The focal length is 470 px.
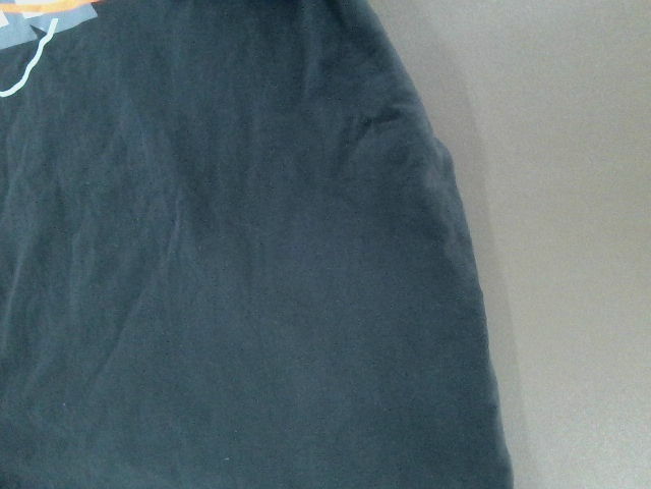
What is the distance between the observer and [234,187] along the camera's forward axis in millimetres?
273

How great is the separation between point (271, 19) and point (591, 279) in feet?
0.693

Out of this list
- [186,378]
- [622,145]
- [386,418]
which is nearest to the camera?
[622,145]

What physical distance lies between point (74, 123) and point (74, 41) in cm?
5.0

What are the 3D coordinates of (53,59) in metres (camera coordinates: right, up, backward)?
(-0.174, 0.116, -0.298)

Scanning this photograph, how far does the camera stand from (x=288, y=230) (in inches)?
10.52

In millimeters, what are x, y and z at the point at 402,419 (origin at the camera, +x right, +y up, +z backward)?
(42, -98, -262)

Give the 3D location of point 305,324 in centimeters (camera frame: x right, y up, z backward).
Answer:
(-1.2, -4.7, -27.2)

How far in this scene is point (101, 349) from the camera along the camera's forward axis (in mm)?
318

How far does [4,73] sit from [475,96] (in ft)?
0.989

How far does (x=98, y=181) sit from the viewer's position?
301mm

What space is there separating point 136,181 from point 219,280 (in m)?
0.081

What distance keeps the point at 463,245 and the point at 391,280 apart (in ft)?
0.138

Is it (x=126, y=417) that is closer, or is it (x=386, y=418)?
(x=386, y=418)

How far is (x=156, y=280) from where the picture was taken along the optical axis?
0.978ft

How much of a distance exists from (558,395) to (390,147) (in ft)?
0.511

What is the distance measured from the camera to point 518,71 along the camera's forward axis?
0.740 feet

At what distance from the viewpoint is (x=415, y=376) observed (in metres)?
0.257

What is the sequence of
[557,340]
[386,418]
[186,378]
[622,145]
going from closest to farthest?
[622,145] → [557,340] → [386,418] → [186,378]

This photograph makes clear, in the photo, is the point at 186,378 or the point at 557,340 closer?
the point at 557,340

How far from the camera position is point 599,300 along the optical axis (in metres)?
0.231

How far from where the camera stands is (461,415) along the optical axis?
252mm

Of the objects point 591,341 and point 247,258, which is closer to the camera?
point 591,341
